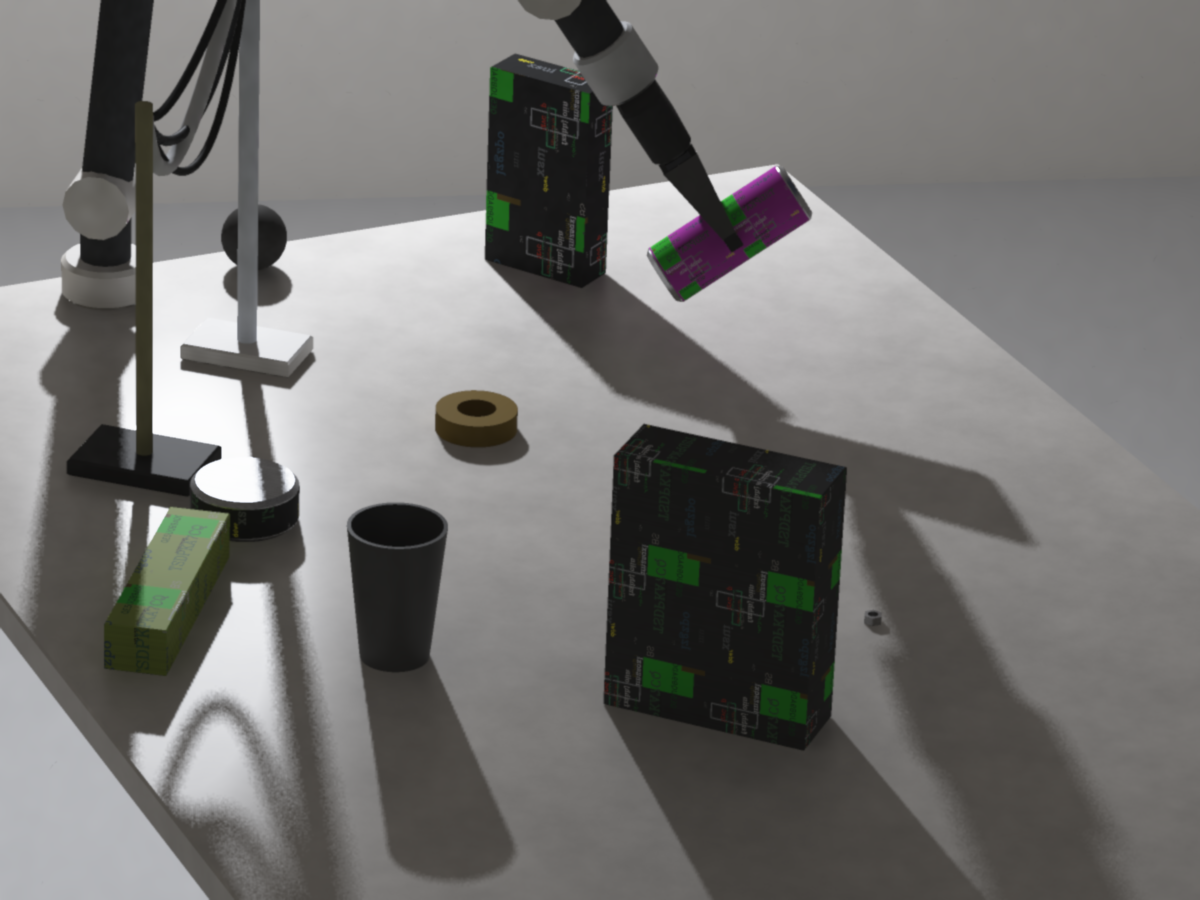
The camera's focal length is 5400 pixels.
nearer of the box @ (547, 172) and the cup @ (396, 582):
The cup.
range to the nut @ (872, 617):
4.10 metres.
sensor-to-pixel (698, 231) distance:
4.43 metres.
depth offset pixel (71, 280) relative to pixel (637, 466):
0.67 metres.
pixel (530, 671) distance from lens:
4.02 metres.
